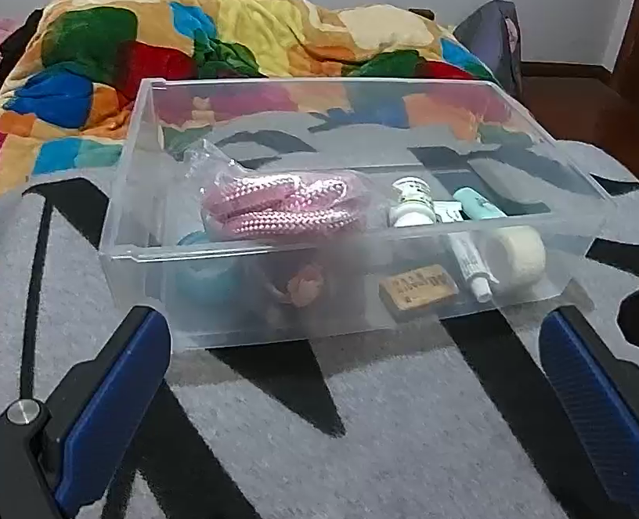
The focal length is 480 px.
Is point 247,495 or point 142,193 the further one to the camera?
point 142,193

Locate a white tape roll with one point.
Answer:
(517, 254)

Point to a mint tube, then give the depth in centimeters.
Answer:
(478, 202), 31.5 centimeters

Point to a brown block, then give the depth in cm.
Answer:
(419, 288), 23.2 cm

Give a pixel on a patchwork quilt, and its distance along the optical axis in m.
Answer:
[229, 41], 0.794 m

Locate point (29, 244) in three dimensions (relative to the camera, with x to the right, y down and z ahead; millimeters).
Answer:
(-187, -2, 270)

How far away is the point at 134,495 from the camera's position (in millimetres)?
177

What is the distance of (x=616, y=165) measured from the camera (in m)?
0.400

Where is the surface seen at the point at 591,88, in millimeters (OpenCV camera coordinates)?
(1428, -858, 2113)

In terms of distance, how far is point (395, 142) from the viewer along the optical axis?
13.89 inches

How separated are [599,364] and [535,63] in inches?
94.81

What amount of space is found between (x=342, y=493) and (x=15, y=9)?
6.081 ft

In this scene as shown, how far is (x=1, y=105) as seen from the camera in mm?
573

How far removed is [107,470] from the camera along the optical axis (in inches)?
3.13

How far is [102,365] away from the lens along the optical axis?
0.296 feet

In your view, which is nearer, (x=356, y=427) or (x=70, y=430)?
(x=70, y=430)

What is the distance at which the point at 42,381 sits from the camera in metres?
0.206

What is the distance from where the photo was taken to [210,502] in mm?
180

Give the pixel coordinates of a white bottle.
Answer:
[411, 202]

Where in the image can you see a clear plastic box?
[167,292]

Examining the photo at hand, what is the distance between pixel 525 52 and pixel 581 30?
0.362 metres

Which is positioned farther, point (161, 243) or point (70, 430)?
point (161, 243)

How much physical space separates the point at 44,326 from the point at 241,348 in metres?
0.109
